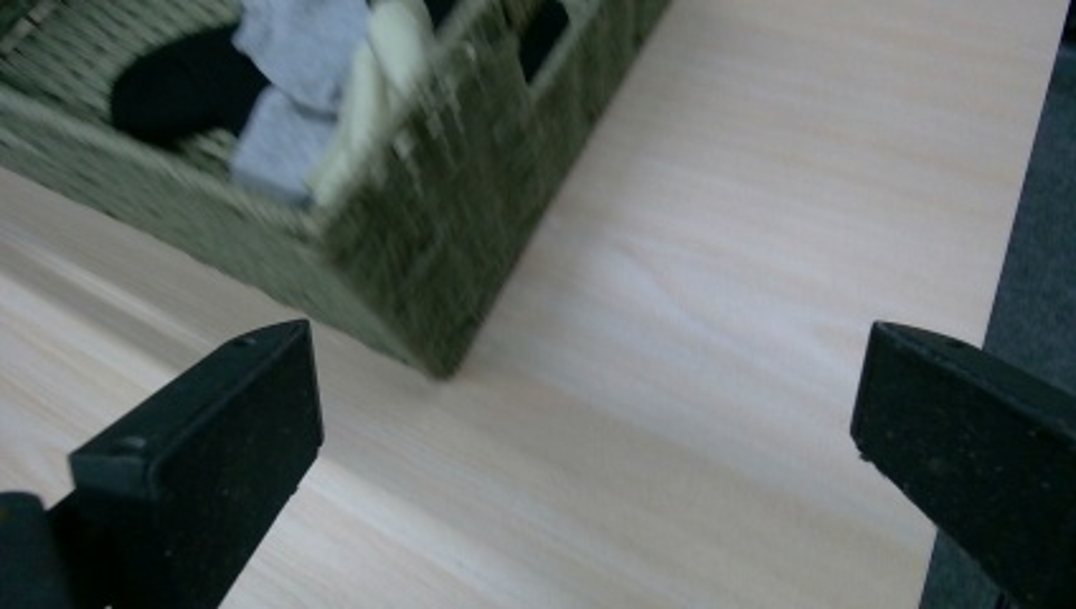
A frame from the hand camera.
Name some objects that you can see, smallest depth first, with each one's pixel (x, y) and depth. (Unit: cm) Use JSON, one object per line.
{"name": "green woven basket", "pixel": [412, 262], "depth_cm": 16.9}
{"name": "gray sock", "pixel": [282, 140], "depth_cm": 26.0}
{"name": "gray sock", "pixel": [305, 49], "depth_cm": 28.0}
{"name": "black sock", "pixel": [196, 82], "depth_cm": 30.1}

